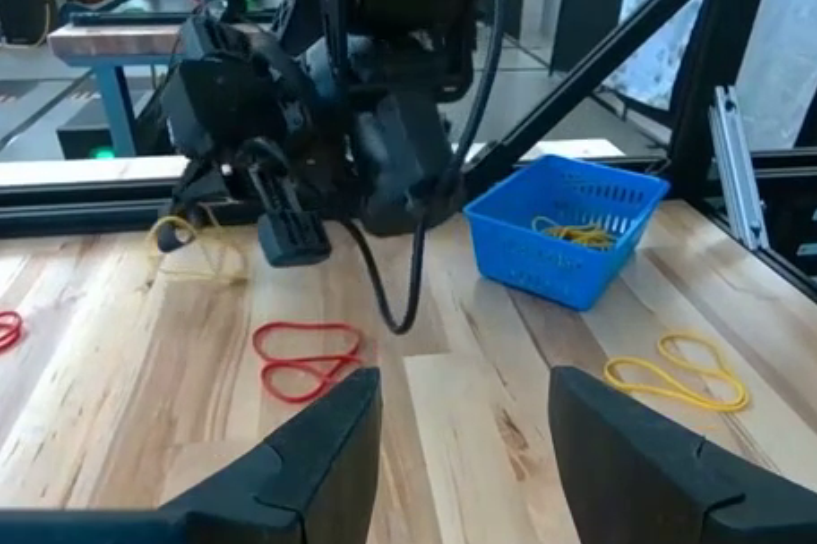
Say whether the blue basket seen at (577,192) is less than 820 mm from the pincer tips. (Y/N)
Y
